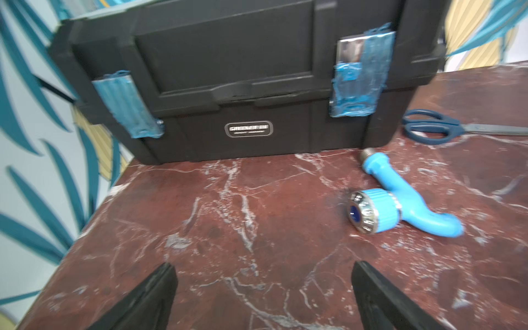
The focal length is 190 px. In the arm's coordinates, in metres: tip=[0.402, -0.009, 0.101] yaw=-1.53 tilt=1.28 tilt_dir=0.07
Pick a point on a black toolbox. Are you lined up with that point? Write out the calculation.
Black toolbox: pixel (243, 85)
Going straight down, the gripper lands at: (276, 310)
Offset right in the picture ≈ -0.017 m
Offset up in the picture ≈ 0.160 m
Picture right, in the arm's axes = (cos(yaw), sin(yaw)) = (cos(-1.53), sin(-1.53)) = (0.041, -0.999)
Picture up, in the arm's axes = (-sin(yaw), cos(yaw)) = (0.999, 0.041)
Move = offset right × picture right + offset up × picture up = -0.017 × (0.041, -0.999) + 0.160 × (0.999, 0.041) = (0.159, 0.024) m
Target = tip + move = (0.402, -0.009) + (0.159, 0.024) = (0.561, 0.015) m
Distance to move = √(0.159² + 0.024²) = 0.161 m
Lined up (within 0.02 m)? 0.161 ≥ 0.02, so no
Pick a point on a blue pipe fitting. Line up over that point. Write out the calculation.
Blue pipe fitting: pixel (399, 199)
Going straight down, the gripper lands at: (276, 310)
Offset right in the picture ≈ 0.123 m
Offset up in the picture ≈ 0.071 m
Picture right, in the arm's axes = (cos(yaw), sin(yaw)) = (cos(-1.53), sin(-1.53)) = (0.041, -0.999)
Picture up, in the arm's axes = (-sin(yaw), cos(yaw)) = (0.999, 0.041)
Move = offset right × picture right + offset up × picture up = 0.123 × (0.041, -0.999) + 0.071 × (0.999, 0.041) = (0.076, -0.120) m
Target = tip + move = (0.402, -0.009) + (0.076, -0.120) = (0.478, -0.129) m
Distance to move = √(0.076² + (-0.120)²) = 0.142 m
Lined up already (within 0.02 m)? 0.142 ≥ 0.02, so no
